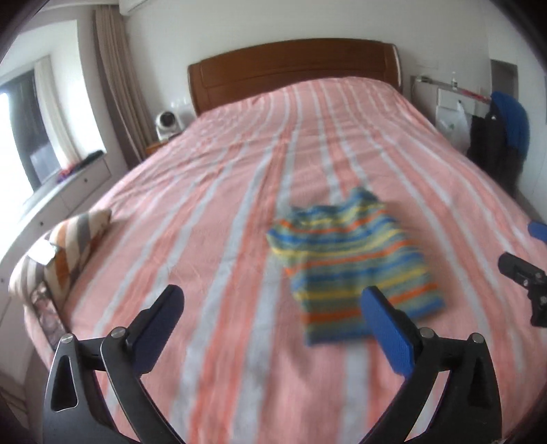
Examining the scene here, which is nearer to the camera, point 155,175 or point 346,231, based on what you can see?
point 346,231

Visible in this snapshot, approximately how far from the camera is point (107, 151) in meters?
1.382

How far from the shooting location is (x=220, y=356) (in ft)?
0.668

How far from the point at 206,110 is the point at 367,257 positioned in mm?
1749

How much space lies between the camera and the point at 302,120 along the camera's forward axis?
3.164 ft

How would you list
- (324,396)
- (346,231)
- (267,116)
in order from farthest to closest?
(267,116) > (346,231) > (324,396)

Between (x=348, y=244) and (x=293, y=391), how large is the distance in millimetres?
209

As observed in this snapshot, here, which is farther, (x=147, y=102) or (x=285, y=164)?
(x=147, y=102)

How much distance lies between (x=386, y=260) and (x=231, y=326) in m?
0.219

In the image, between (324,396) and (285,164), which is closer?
(324,396)

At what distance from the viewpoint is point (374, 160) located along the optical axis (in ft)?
1.733

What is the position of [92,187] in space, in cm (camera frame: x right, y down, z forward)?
(-145.9, -28.8, 124.1)

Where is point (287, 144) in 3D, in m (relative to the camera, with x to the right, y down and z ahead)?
(0.049, -0.267, 0.698)

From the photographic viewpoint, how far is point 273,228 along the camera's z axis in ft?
1.189

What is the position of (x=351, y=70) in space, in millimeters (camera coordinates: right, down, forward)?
(598, -1164, 1240)

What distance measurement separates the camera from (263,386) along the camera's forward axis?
17.2 cm

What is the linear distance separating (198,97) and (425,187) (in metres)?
1.751

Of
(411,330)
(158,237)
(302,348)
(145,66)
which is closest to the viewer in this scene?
(411,330)

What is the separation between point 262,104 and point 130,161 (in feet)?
4.324

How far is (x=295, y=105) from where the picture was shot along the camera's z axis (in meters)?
1.177

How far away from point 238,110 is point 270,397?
61.27 inches

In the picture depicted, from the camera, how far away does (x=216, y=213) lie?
1.392ft

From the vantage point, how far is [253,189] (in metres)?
0.475
